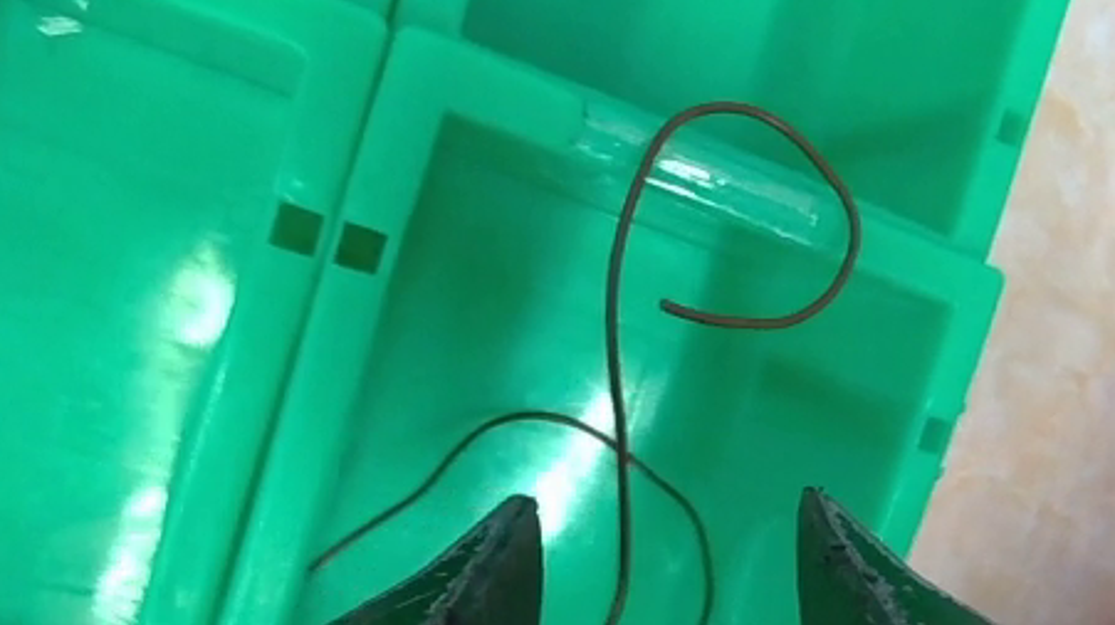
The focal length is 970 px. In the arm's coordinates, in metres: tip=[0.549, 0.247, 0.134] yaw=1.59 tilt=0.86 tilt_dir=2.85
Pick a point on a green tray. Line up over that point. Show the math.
Green tray: at (137, 107)
Spot straight below the gripper: (536, 435)
Offset right in the image ≈ -0.088 m
Offset up in the image ≈ 0.074 m
Image right, in the arm's axes = (cos(yaw), sin(yaw)) = (cos(1.59), sin(1.59)) = (-0.019, 1.000)
Image up, in the arm's axes = (-sin(yaw), cos(yaw)) = (-1.000, -0.019)
Move = offset right * image right + offset up * image up = -0.088 * (-0.019, 1.000) + 0.074 * (-1.000, -0.019) = (-0.072, -0.089) m
Goal = tip + move = (0.549, 0.247) + (-0.072, -0.089) = (0.477, 0.158) m
Distance to move = sqrt((-0.072)^2 + (-0.089)^2) = 0.114 m
Lined up before the move (within 0.02 m)? 0.114 >= 0.02, so no
